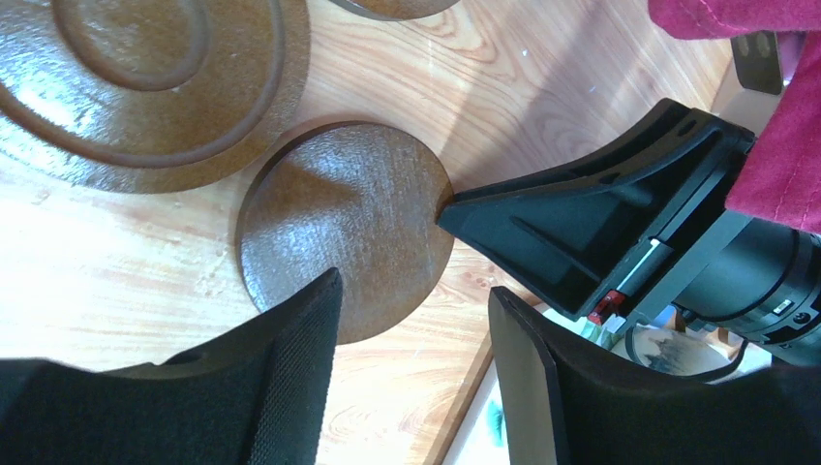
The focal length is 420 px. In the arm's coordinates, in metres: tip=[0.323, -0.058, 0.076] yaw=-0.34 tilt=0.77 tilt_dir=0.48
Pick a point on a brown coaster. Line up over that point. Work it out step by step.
Brown coaster: pixel (349, 194)
Where the gripper would land: (349, 241)
Gap right in the picture ≈ 0.000 m
Gap up in the picture ≈ 0.023 m
Picture right, in the arm's axes = (cos(yaw), sin(yaw)) = (cos(-0.34), sin(-0.34)) = (0.943, -0.333)
Picture up, in the arm's axes = (-sin(yaw), cos(yaw)) = (0.333, 0.943)
Move = gap right × picture right + gap up × picture up = 0.000 × (0.943, -0.333) + 0.023 × (0.333, 0.943) = (0.008, 0.022) m
Target = tip + move = (0.323, -0.058) + (0.008, 0.022) = (0.331, -0.036) m
Distance to move = √(0.008² + 0.022²) = 0.023 m
Lined up before moving (within 0.02 m)? 0.023 ≥ 0.02, so no
